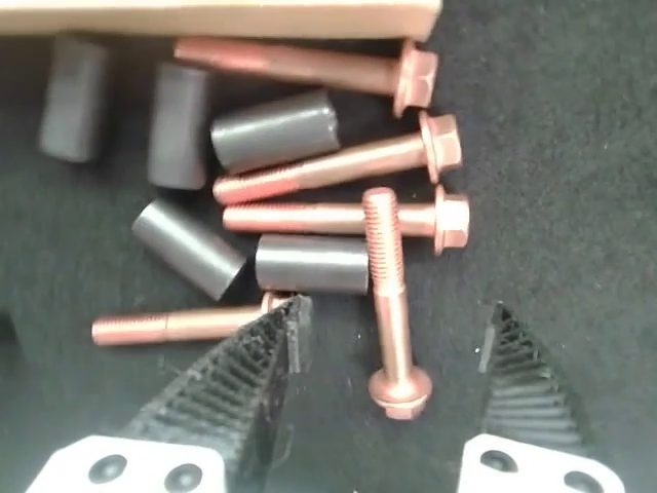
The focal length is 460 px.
Prompt: Work out how far point (392, 43) is from the camera's viewpoint.
(A) 14.2 centimeters (B) 8.5 centimeters
Response: A

Prompt: What's the depth of point (286, 55) in this frame?
(A) 4.7 centimeters (B) 6.7 centimeters (C) 14.0 centimeters (D) 9.7 centimeters
Response: C

Prompt: Which is closer to the camera if you compare point (37, 257) and point (190, 277)?
(A) point (37, 257) (B) point (190, 277)
Response: B

Prompt: please estimate depth for point (451, 336)
(A) 16.9 centimeters (B) 35.2 centimeters
Response: A

Prompt: Looking at this photo, what's the depth of point (516, 139)?
(A) 6.9 centimeters (B) 22.2 centimeters (C) 15.1 centimeters (D) 10.2 centimeters
Response: C

Prompt: Tell me how far into the scene point (495, 143) sits, measured from the camera.
(A) 15.2 centimeters (B) 9.8 centimeters
Response: A

